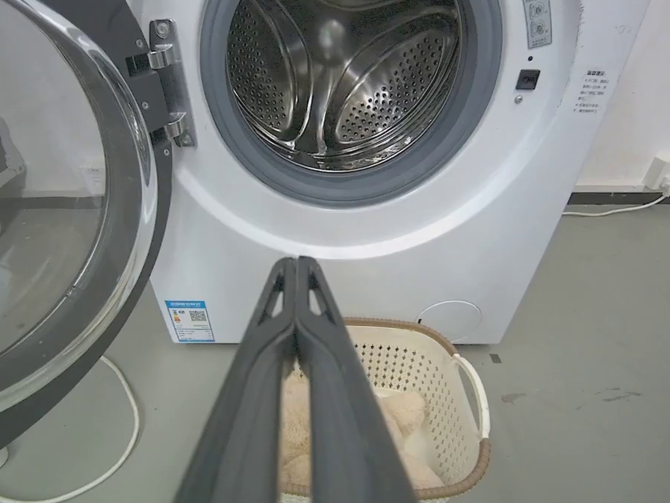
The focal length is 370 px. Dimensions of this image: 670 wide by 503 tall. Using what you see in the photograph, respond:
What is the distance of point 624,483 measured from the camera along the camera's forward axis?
53.8 cm

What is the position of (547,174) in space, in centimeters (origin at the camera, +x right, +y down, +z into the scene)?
(26.9, -9.8, 47.9)

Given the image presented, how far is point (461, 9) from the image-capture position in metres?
0.39

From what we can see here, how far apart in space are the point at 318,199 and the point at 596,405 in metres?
0.59

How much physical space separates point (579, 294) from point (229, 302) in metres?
0.77

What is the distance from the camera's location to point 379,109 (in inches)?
29.39

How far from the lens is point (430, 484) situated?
43.0cm

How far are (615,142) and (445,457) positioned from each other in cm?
101.1

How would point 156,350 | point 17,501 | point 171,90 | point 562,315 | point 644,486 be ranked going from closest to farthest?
point 171,90 < point 17,501 < point 644,486 < point 156,350 < point 562,315

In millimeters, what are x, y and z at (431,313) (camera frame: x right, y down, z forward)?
(161, 106, 633)

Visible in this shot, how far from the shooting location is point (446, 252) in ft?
1.80

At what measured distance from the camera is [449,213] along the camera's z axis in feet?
1.73

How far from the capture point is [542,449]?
0.58m

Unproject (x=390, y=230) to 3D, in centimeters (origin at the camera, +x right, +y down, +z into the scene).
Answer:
(7.9, -3.0, 54.2)

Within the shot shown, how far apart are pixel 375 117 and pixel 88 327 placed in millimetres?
644

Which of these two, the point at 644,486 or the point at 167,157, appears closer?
the point at 167,157

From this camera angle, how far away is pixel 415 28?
0.67 m

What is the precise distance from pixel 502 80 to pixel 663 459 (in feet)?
2.02

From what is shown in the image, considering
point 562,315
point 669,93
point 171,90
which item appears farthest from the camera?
point 669,93

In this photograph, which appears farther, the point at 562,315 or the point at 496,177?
the point at 562,315

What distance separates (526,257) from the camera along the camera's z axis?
1.849 feet

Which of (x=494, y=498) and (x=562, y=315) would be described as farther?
(x=562, y=315)

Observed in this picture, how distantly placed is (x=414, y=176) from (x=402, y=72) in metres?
0.33
